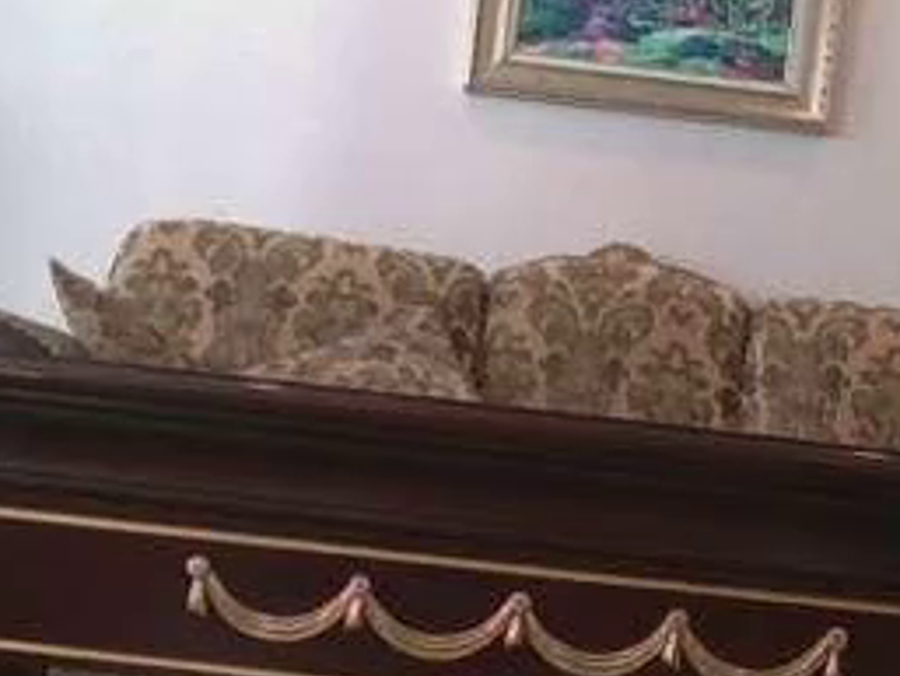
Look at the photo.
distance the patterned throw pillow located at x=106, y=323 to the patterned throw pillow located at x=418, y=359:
582 millimetres
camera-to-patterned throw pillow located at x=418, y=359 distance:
2609 millimetres
